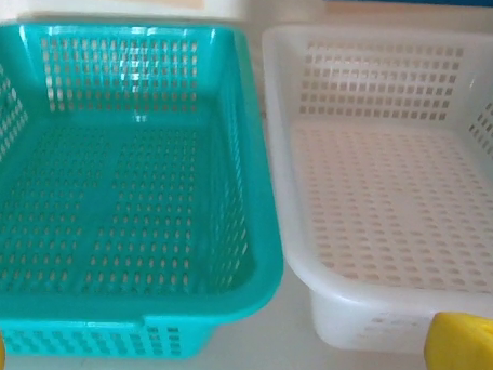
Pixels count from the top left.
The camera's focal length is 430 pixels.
### Would the gripper fingertips overshoot the green basket at [67, 186] given a forward move of 10 centimetres? Yes or no?
No

### Someone wants to drag the green basket at [67, 186] to the white basket at [411, 146]. Do they drag it right or left in the picture?
right

